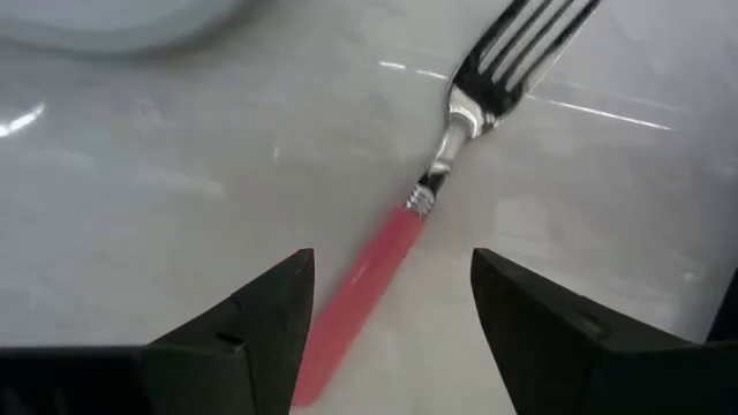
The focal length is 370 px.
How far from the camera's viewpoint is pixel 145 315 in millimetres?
154

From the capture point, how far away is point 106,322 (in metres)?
0.154

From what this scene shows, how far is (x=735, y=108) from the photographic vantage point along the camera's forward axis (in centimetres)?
13.7

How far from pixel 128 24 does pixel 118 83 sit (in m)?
0.021

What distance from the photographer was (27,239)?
14.5 cm

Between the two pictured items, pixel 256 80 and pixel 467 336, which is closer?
pixel 256 80

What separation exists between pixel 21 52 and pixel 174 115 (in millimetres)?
54

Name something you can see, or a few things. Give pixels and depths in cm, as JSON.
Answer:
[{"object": "red-handled silver-tined fork", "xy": [397, 235], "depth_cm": 14.6}]

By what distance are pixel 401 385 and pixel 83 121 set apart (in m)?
0.164

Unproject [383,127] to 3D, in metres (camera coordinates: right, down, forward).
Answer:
(0.007, -0.029, 0.139)

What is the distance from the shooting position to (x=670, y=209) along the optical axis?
0.478 feet

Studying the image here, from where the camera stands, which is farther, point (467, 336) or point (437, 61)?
point (467, 336)

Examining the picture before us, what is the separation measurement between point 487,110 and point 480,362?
105 mm

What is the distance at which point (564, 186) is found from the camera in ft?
0.470

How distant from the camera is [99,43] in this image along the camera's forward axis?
5.04 inches

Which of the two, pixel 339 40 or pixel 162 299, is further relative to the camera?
pixel 162 299

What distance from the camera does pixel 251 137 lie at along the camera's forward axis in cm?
14.0

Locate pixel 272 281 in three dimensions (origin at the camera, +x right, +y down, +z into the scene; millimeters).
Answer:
(-21, 17, 83)
